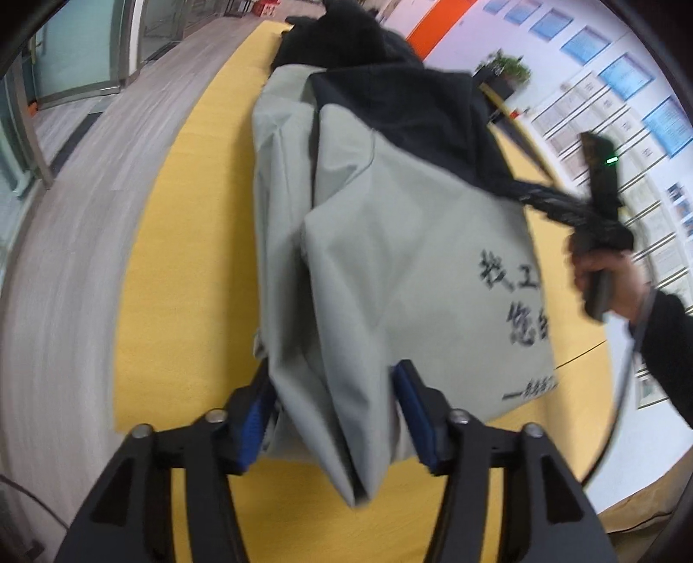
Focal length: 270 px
the point at 406,477 depth: 20 cm
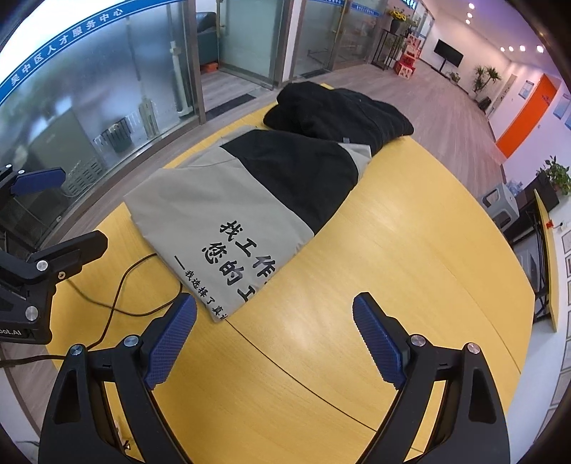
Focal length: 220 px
the point at 432,329 depth: 30 cm
